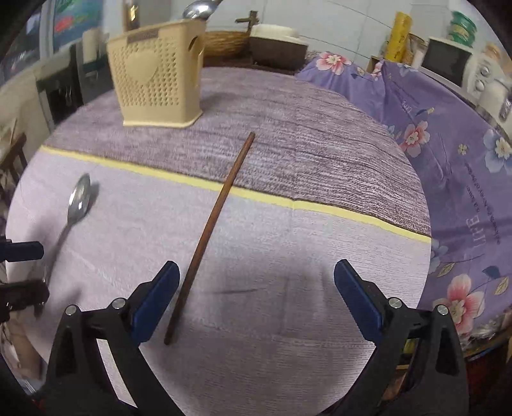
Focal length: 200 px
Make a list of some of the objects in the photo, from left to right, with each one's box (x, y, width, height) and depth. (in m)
beige plastic basket: [107, 20, 99, 108], 0.181 m
brown wicker basket: [204, 31, 45, 27], 0.595 m

